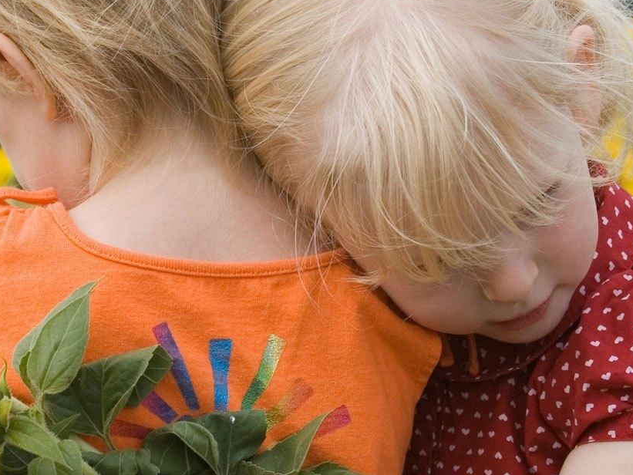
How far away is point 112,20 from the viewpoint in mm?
1120

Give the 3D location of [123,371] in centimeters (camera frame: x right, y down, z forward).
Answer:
(-13, 9, 98)

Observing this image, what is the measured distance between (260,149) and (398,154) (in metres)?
0.14

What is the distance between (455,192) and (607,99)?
250 millimetres

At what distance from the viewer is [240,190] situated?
1.13 m

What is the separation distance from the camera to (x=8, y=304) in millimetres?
1047

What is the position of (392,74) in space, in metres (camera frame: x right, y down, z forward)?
(0.06, -0.12, 1.03)

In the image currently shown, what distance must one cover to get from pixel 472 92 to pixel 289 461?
0.99ft

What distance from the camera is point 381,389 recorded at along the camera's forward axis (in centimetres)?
114

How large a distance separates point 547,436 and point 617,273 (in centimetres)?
15

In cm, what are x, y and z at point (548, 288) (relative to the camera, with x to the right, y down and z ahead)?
(18, 4, 111)

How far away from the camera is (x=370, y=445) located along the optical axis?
112 centimetres

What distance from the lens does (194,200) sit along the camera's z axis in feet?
3.64

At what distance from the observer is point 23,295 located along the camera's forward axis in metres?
1.05

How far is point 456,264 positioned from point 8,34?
403mm

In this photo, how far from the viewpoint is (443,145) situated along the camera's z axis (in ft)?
3.33

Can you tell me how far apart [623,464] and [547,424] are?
0.37 ft

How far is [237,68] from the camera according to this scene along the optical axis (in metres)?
1.13
